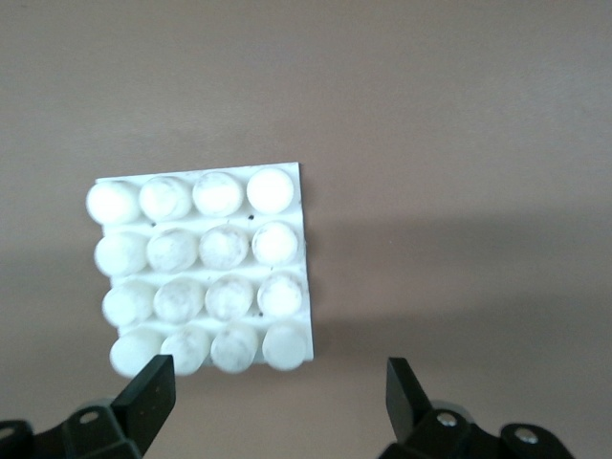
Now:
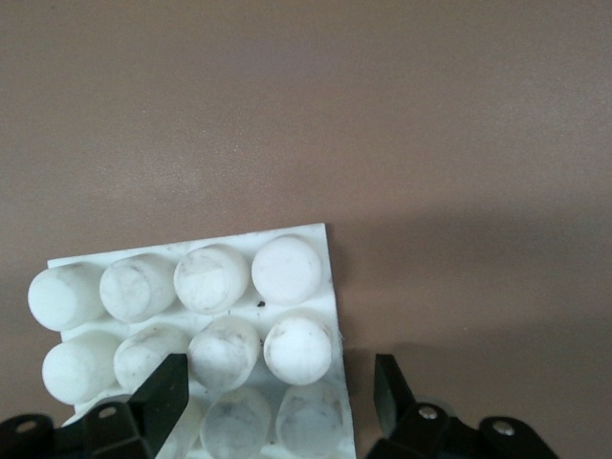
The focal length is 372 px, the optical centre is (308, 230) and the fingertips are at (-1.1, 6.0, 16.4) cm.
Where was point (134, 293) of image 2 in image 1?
[165, 199]
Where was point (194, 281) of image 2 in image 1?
[207, 193]
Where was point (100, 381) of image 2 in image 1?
[137, 262]
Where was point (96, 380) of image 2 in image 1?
[134, 260]
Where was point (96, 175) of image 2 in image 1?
[134, 118]
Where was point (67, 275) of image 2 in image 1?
[117, 186]
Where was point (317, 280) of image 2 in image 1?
[291, 198]
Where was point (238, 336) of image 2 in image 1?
[235, 233]
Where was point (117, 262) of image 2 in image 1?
[152, 179]
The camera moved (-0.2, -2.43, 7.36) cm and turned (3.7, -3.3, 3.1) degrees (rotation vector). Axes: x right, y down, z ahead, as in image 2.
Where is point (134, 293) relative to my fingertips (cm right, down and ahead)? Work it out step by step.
In image 1: (165, 199)
Lens distortion: small
Without the rotation = (165, 199) rotated by (-3.7, 3.3, -3.1) degrees = (189, 230)
Parallax in y = 230 − 293 = -63 px
Pixels from centre = 230 − 230 = 0 px
Depth = (focal length × move down − pixels from centre × move ahead) / parallax = (372 × (-2.43) − 0 × 7.36) / (-63) = (-903.96 − 0) / (-63) = -903.96 / (-63) = 14.3 cm
Right of the camera = (x − centre x) × depth / focal length = (134 − 308) × 14.3 / 372 = -6.7 cm
Down from the camera = (y − centre y) × depth / focal length = (293 − 230) × 14.3 / 372 = 2.4 cm
Offset = (right, down, depth) − fingertips = (-6.7, 2.4, 14.3) − (-1.1, 6.0, 16.4) = (-5.6, -3.6, -2.1) cm
Between the fingers? no
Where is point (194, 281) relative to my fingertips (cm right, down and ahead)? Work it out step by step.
In image 1: (207, 193)
Lens distortion: small
Without the rotation = (207, 193) rotated by (-3.7, 3.3, -3.1) degrees = (229, 222)
Parallax in y = 222 − 281 = -59 px
Pixels from centre = 222 − 230 = -8 px
Depth = (focal length × move down − pixels from centre × move ahead) / parallax = (372 × (-2.43) − (-8) × 7.36) / (-59) = (-903.96 − (-58.88)) / (-59) = -845.08 / (-59) = 14.3 cm
Right of the camera = (x − centre x) × depth / focal length = (194 − 308) × 14.3 / 372 = -4.4 cm
Down from the camera = (y − centre y) × depth / focal length = (281 − 230) × 14.3 / 372 = 2.0 cm
Offset = (right, down, depth) − fingertips = (-4.4, 2.0, 14.3) − (-1.1, 6.0, 16.4) = (-3.3, -4.0, -2.1) cm
Between the fingers? no
